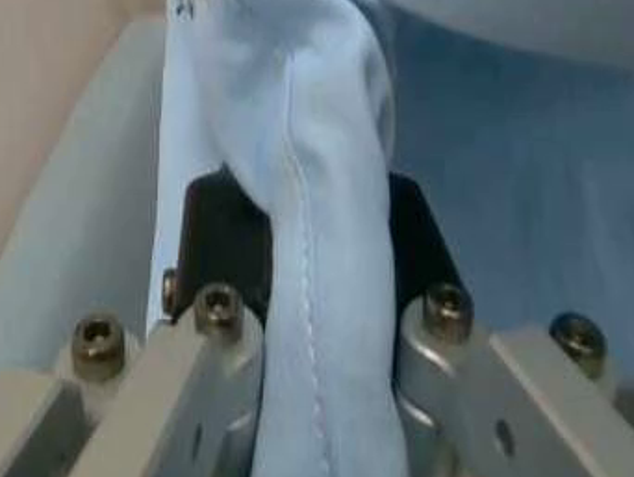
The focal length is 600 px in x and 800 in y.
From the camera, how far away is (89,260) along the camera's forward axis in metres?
0.664

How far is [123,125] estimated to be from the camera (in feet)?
2.529

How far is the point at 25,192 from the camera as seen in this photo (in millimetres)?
700

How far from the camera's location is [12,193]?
0.681 m

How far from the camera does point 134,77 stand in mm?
818

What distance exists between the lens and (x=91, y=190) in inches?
27.72
